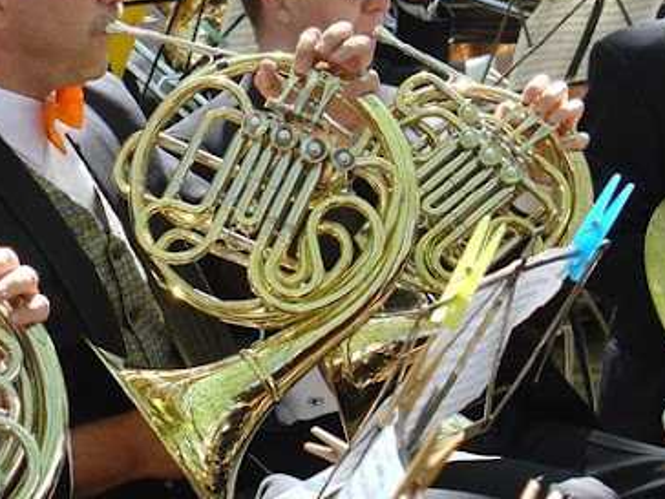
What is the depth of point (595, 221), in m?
3.495
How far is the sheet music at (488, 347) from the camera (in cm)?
344.2
